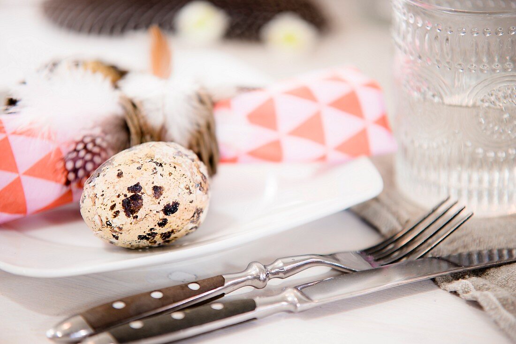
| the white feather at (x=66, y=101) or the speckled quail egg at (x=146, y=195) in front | The speckled quail egg. |
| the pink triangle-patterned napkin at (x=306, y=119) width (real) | 1.5 inches. |
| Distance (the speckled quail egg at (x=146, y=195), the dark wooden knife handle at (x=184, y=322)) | 2.0 inches. |
